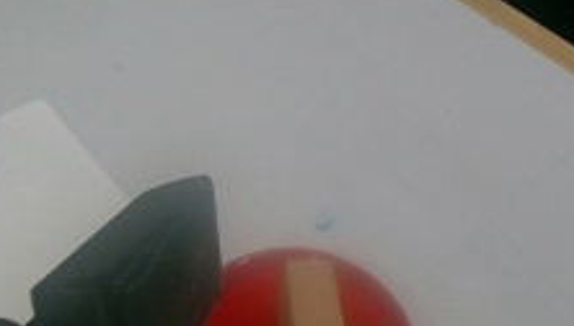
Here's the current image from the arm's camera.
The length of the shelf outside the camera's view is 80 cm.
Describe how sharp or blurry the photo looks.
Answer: The photo looks soft and slightly blurry, with little fine detail.
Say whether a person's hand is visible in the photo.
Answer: No, there is no person's hand visible in the photo.
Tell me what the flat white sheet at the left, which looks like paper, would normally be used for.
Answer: A sheet of paper is normally used for writing, drawing or printing on.
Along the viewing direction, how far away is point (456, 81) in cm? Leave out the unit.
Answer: 35.3
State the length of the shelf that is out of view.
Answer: The shelf is 80 cm long.
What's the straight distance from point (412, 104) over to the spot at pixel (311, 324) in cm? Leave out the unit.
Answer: 19.3
